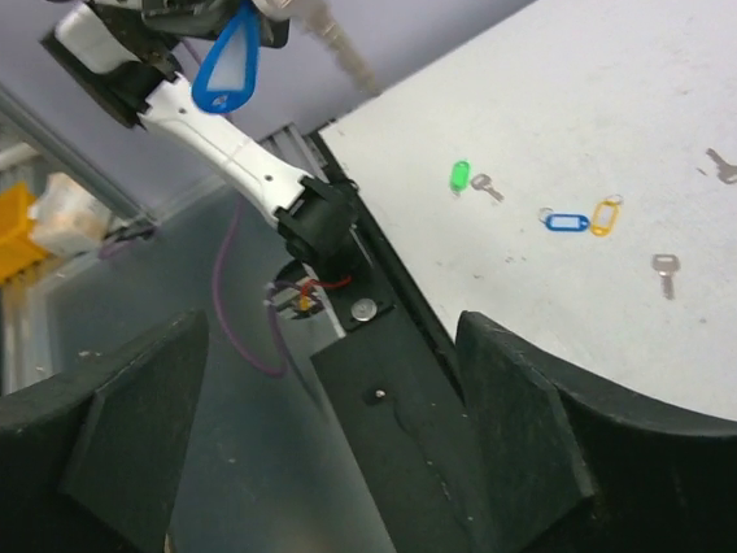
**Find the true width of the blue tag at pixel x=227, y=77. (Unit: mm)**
15

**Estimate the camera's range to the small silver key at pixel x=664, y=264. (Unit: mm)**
544

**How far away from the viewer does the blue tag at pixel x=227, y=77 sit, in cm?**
16.0

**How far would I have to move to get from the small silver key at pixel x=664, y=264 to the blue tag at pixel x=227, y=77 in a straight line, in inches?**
21.5

